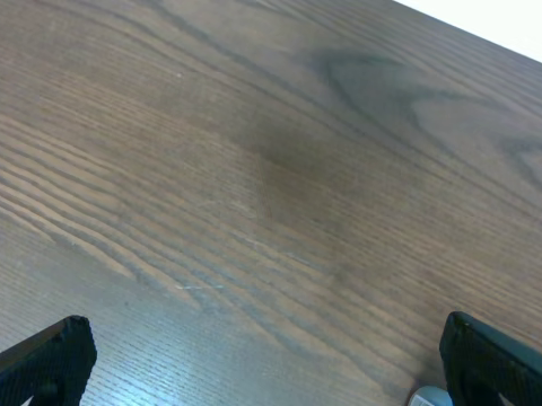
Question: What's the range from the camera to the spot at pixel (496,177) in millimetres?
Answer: about 343 mm

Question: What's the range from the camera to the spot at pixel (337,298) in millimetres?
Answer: about 310 mm

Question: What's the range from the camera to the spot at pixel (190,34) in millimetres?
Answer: about 348 mm

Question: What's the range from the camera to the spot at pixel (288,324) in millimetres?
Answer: about 303 mm

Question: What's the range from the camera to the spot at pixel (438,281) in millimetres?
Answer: about 320 mm

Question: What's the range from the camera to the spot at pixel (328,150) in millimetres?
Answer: about 336 mm

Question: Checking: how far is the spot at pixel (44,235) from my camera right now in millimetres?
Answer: about 300 mm

